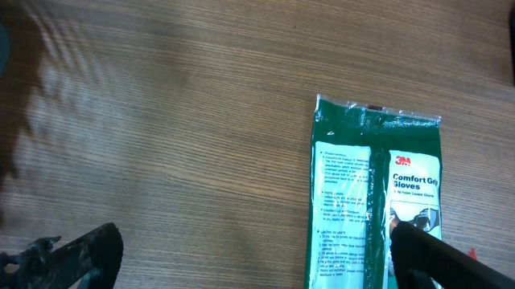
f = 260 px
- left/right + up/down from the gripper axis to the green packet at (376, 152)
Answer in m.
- 0.109 metres right; 0.041 metres down.
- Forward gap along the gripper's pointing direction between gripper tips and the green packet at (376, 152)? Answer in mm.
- 144 millimetres.
